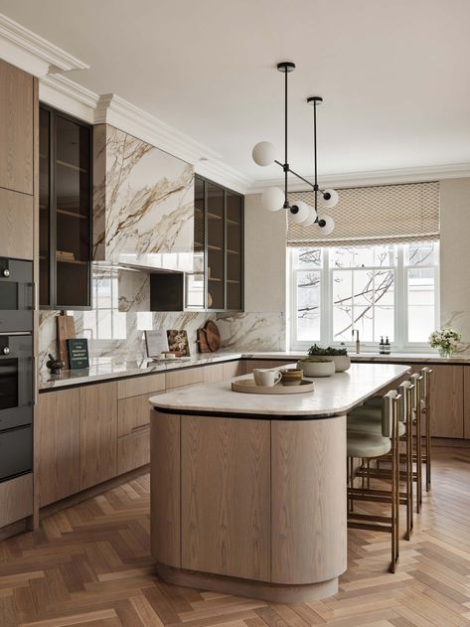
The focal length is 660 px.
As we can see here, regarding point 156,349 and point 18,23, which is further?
point 156,349

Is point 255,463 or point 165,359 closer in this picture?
point 255,463

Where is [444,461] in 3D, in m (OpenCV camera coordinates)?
(1.80, 1.27, 5.64)

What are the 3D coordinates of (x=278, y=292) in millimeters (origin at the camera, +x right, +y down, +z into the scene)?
(497, -237, 7473)

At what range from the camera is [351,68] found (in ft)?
13.5

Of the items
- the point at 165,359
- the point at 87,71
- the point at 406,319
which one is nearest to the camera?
the point at 87,71

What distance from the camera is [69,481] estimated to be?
13.8 ft

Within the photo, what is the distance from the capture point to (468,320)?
6.70 m

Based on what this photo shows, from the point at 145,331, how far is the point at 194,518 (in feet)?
10.6

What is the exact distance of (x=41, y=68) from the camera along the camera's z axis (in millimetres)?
3824

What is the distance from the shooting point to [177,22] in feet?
11.4

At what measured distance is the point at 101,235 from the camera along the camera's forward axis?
15.4 feet

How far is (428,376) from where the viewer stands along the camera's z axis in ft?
15.0

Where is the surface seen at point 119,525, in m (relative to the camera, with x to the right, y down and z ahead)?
(-0.69, 1.27, 3.94)

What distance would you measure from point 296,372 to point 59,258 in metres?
1.88

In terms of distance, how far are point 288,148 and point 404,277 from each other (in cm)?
212

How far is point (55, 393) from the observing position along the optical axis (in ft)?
13.3

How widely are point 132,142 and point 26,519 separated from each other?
2.82 meters

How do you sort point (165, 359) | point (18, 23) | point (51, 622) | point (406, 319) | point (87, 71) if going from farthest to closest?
point (406, 319)
point (165, 359)
point (87, 71)
point (18, 23)
point (51, 622)

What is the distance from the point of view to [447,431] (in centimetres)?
631

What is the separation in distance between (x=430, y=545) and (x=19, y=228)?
9.41ft

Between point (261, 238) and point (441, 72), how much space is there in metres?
3.56

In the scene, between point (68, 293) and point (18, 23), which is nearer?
point (18, 23)
